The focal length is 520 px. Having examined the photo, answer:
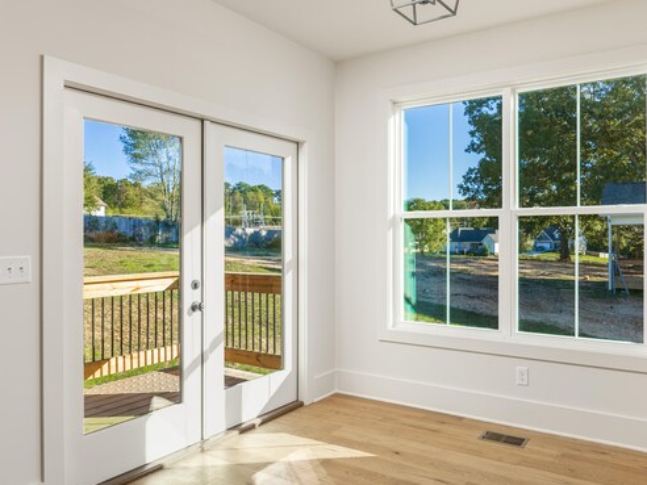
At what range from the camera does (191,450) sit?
321cm

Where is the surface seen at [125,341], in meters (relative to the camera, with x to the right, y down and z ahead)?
(-1.09, 0.55, 2.95)

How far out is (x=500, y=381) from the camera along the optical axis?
3617 mm

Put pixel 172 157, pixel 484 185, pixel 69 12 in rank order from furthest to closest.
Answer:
pixel 484 185, pixel 172 157, pixel 69 12

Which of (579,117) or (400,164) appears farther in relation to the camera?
(400,164)

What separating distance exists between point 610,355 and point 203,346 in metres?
2.60

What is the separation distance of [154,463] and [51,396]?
0.79 m

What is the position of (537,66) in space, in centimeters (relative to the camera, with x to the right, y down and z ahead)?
(146, -120, 344)

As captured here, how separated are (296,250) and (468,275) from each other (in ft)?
4.46

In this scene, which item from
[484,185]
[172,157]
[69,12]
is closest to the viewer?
[69,12]

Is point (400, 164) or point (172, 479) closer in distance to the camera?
point (172, 479)

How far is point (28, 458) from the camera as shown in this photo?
96.7 inches

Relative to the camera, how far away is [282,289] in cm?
400

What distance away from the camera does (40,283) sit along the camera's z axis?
2.52m

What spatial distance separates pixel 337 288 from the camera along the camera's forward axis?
14.5ft

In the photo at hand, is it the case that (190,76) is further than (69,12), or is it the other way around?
(190,76)

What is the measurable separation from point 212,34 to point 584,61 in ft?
7.92

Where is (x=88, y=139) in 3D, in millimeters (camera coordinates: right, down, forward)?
(-1213, -532, 2783)

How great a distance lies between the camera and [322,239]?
4.29 m

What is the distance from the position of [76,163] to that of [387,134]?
2.31m

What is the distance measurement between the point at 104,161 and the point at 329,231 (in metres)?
1.97

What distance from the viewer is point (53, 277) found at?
101 inches

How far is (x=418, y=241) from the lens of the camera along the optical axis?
4143 millimetres
